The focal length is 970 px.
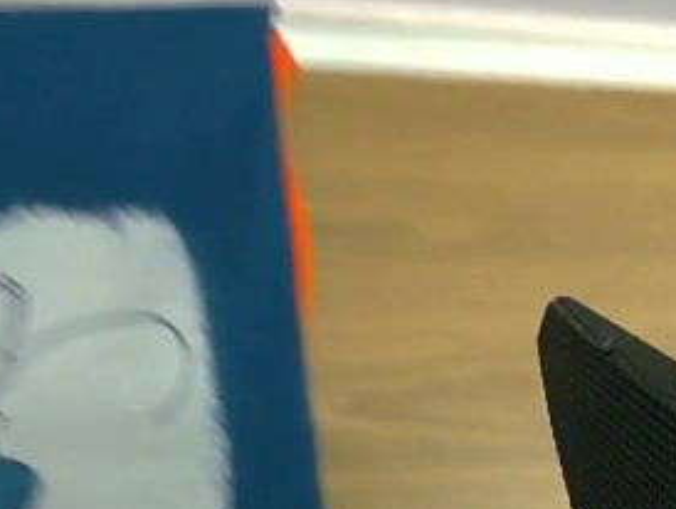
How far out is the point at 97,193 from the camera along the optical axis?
0.310 metres

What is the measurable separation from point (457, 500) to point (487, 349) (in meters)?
0.060

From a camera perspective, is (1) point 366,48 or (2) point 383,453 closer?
(2) point 383,453

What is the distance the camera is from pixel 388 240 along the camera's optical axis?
1.304 ft

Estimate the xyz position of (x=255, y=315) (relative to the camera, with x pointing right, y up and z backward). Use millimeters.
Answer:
(-26, -19, -307)

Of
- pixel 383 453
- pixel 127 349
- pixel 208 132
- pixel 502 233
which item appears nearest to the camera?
pixel 127 349

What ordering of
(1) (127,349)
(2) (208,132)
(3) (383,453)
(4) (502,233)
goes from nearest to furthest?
(1) (127,349), (2) (208,132), (3) (383,453), (4) (502,233)

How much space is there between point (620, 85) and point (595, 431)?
0.341 m

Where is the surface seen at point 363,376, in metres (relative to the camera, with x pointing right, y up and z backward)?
(0.010, -0.047, -0.380)

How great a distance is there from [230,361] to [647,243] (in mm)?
206

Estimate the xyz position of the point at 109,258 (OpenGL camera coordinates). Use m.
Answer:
(-0.072, -0.001, -0.303)

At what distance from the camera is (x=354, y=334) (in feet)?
1.259

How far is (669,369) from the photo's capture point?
4.47 inches

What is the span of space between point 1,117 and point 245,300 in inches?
3.99

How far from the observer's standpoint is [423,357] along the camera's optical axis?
38.6 cm

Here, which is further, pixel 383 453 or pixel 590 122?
pixel 590 122

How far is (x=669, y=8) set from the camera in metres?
0.436

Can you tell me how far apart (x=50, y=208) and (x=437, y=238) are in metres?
0.164

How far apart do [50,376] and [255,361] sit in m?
0.062

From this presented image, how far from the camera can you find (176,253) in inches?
12.12

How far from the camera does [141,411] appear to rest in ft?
0.944

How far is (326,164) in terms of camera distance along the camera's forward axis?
0.403m

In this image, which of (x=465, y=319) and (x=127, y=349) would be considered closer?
(x=127, y=349)
